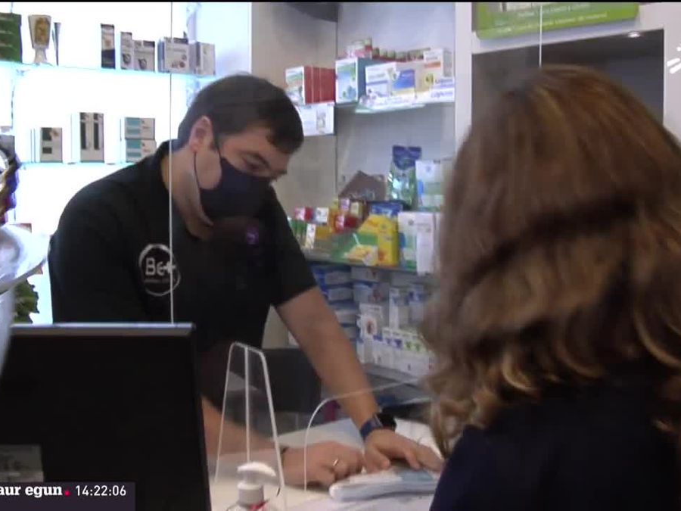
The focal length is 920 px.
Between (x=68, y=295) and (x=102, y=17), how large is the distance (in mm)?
709

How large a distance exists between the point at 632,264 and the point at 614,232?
0.03 m

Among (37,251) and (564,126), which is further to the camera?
(564,126)

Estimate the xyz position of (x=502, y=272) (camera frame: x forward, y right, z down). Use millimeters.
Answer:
(885, 157, 16)

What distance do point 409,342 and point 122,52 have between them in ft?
2.89

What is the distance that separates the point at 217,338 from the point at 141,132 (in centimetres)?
50

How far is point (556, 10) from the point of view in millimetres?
2412

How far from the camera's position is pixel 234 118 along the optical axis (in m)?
1.80

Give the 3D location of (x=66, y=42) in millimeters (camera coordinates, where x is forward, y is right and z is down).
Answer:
(1876, -557, -434)

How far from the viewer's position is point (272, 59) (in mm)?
2048

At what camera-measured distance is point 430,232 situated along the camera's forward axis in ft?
7.05

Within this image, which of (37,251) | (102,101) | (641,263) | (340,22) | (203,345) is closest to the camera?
(37,251)

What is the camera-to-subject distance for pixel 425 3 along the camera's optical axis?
9.01ft

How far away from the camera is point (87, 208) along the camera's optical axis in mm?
1763

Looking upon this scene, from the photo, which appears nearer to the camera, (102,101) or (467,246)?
(467,246)

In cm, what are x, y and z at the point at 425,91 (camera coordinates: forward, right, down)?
(247, 23, -44)

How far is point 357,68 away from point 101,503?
152 cm

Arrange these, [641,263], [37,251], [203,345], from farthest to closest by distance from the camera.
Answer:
[203,345] → [641,263] → [37,251]

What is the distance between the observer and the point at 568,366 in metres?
0.83

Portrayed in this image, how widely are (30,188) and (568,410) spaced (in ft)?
3.34

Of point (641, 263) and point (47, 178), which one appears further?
point (47, 178)

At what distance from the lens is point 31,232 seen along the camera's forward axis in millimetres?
726

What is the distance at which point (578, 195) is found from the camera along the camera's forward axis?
32.9 inches
